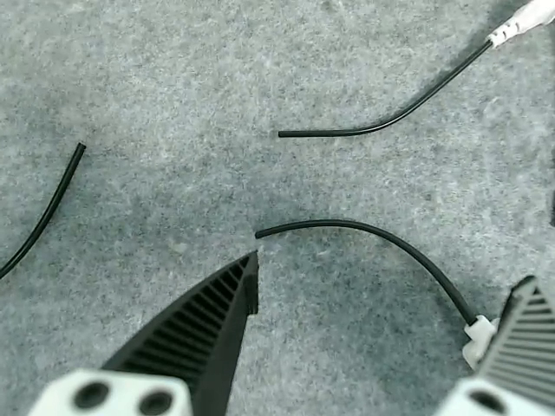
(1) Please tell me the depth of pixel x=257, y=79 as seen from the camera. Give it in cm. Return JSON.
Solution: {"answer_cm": 22.2}
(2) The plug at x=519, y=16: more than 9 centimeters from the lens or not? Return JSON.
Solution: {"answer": true}
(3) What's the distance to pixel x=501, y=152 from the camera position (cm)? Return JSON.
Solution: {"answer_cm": 20.2}
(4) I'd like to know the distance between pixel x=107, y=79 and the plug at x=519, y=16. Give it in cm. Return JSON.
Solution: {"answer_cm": 22.7}
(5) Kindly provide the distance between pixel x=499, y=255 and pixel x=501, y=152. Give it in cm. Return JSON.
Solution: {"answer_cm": 5.2}
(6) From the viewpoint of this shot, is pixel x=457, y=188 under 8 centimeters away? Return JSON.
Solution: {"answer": false}
